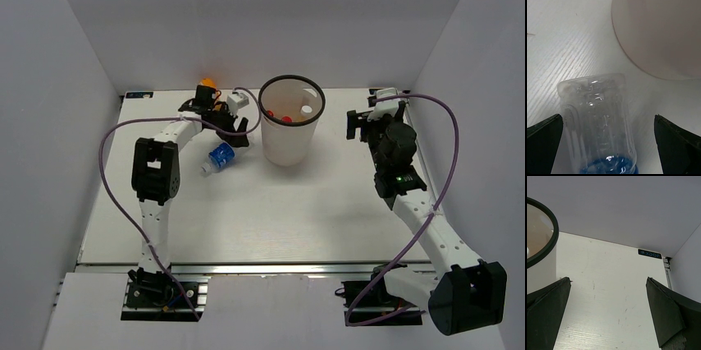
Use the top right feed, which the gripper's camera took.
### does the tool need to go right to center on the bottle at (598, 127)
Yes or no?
No.

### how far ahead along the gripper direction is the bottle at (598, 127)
Projected onto the approach axis, the distance from the fingertips to the bottle at (598, 127) comes to 0.5 inches.

